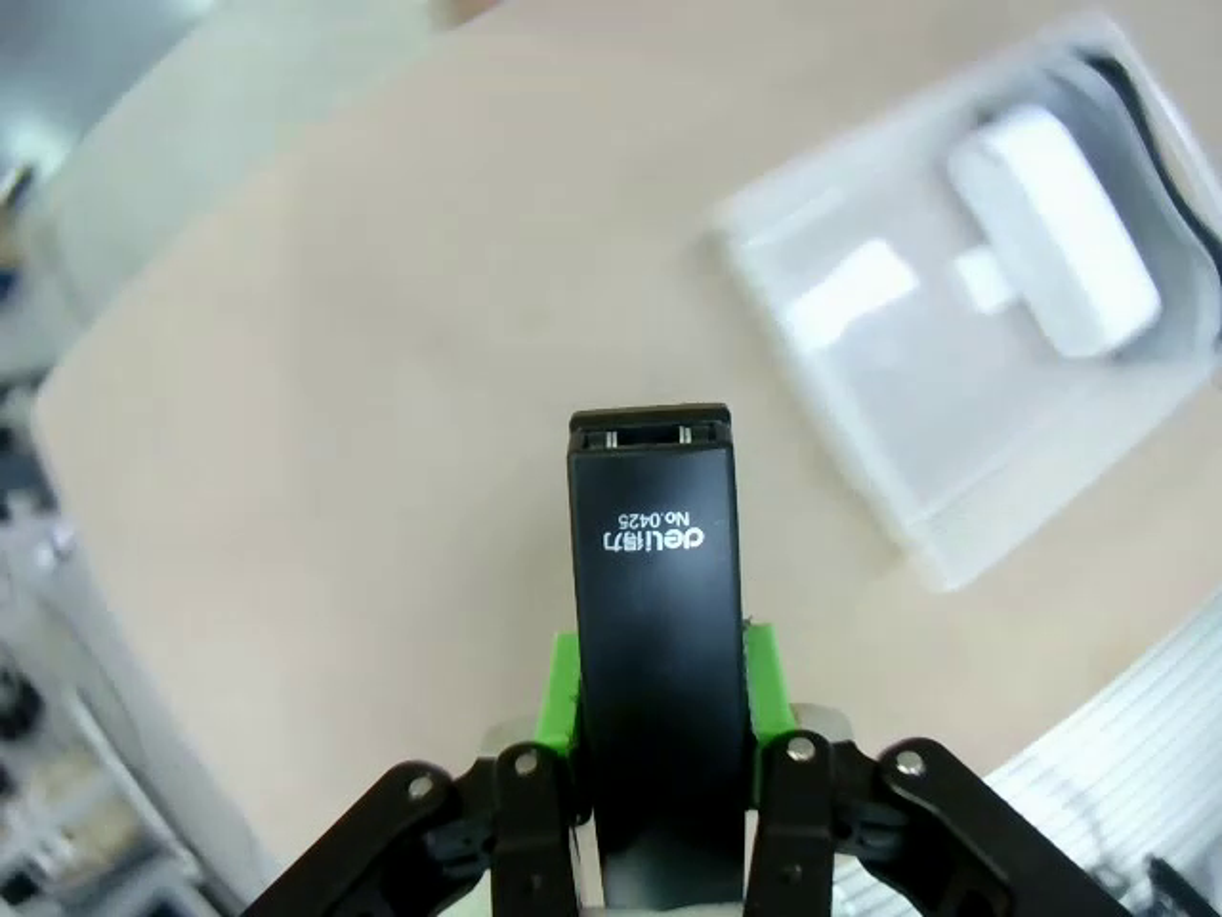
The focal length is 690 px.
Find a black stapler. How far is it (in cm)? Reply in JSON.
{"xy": [653, 631], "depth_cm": 12.0}
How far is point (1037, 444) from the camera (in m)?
0.354
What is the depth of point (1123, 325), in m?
0.288
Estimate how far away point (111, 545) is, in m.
0.404
